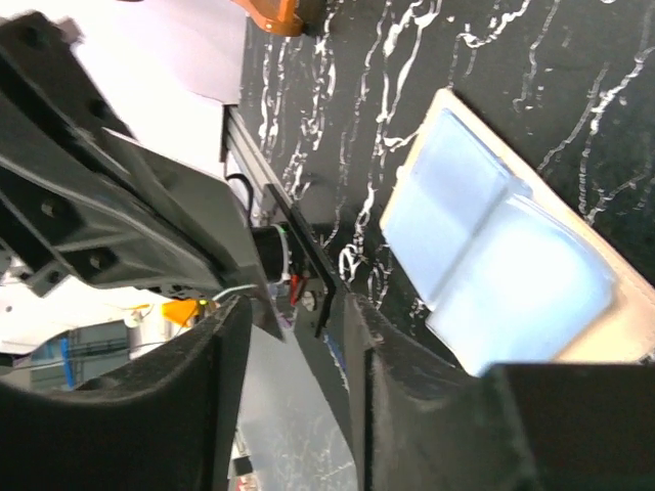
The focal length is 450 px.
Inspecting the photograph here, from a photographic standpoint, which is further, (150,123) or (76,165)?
(150,123)

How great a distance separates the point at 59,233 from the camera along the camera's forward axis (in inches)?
7.05

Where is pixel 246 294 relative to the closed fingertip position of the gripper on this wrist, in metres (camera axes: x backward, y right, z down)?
(-0.015, -0.019, -0.001)

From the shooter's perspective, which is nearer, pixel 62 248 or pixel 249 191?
pixel 62 248

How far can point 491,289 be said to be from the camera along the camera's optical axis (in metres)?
0.21

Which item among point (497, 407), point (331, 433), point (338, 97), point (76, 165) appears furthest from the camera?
point (331, 433)

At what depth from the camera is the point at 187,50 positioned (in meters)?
0.61

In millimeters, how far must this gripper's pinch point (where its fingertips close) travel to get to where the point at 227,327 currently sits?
33

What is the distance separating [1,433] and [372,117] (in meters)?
0.30

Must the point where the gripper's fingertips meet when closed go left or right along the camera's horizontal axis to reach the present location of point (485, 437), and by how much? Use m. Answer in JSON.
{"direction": "right", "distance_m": 0.027}

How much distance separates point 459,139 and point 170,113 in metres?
0.54

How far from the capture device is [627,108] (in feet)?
0.53

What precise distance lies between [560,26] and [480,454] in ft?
0.63

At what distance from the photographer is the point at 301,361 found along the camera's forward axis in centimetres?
48.2

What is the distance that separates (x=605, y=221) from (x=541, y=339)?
0.178 ft

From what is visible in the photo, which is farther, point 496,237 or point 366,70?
point 366,70

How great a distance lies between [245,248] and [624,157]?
142 mm

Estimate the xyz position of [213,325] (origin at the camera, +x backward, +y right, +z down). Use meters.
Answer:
(-0.110, -0.029, 0.020)

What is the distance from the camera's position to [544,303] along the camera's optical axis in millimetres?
187

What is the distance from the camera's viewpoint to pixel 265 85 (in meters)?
0.52

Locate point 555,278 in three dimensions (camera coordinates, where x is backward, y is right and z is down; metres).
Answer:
(-0.182, 0.093, 0.014)

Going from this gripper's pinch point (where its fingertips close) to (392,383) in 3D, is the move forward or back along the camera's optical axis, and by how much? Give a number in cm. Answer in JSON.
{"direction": "back", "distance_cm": 7.2}

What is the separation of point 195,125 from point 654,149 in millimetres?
632

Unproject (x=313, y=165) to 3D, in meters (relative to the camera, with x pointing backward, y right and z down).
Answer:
(-0.414, -0.013, -0.075)

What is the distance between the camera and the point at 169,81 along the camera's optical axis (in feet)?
2.05

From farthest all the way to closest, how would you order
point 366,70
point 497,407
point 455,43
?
point 366,70 > point 455,43 > point 497,407

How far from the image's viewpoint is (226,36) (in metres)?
0.61
